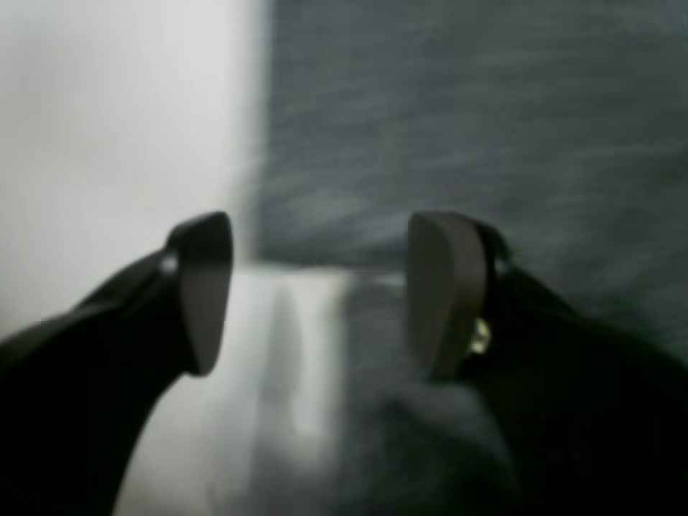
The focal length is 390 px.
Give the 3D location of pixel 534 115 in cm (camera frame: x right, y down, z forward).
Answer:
(6.0, -4.5, 12.6)

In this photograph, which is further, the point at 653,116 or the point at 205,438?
the point at 205,438

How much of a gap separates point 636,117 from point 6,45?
0.853 ft

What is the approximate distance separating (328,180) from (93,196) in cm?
11.2

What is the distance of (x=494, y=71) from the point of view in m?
0.127

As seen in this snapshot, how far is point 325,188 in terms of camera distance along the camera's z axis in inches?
5.72

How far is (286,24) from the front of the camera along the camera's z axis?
0.141m

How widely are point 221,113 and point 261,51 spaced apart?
0.028 meters

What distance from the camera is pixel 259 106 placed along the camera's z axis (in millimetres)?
147

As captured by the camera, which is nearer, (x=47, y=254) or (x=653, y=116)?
(x=653, y=116)

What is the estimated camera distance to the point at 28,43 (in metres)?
0.171

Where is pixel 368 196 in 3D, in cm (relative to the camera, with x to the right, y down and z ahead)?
(0.9, -2.2, 14.2)

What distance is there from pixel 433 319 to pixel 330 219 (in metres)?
0.070

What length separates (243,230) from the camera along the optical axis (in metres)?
0.156

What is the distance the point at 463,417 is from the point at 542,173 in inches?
3.54

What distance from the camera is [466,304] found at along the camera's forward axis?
0.254 feet

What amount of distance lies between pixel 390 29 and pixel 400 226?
6.6 centimetres

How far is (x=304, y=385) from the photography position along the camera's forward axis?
0.160m

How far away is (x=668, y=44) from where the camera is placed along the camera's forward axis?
116 mm

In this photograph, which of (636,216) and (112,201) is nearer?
(636,216)

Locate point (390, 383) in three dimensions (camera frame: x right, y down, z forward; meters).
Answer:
(0.018, 0.049, 0.151)
